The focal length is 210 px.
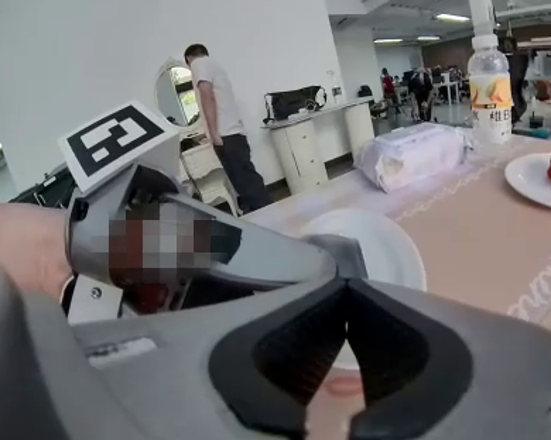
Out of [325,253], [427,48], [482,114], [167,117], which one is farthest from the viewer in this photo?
[427,48]

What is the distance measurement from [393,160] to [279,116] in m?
1.689

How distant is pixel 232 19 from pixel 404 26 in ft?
13.586

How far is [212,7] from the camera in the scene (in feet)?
4.840

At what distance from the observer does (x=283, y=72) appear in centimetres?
182.2

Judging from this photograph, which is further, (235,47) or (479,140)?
(235,47)

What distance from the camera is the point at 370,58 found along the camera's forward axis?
345.1cm

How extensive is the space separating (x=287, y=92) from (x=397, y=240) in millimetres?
1790

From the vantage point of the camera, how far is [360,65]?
138.49 inches

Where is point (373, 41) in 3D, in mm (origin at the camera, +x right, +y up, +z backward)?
(1923, 3896, -3282)

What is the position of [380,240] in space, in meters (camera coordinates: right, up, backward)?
(0.100, -0.023, -0.193)

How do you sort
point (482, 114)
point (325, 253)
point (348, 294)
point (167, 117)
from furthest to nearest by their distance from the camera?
point (167, 117) > point (482, 114) > point (325, 253) > point (348, 294)

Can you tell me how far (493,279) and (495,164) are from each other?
0.723 ft

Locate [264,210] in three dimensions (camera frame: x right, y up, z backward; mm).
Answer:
(-18, 15, -367)

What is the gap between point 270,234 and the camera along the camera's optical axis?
119mm

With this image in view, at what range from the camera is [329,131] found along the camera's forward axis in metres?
2.113

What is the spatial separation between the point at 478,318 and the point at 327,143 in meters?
2.329

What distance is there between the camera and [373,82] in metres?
3.678

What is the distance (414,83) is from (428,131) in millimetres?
4108

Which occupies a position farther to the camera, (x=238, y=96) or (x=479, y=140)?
(x=238, y=96)

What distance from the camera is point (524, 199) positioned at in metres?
0.133

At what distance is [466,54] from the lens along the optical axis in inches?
92.55
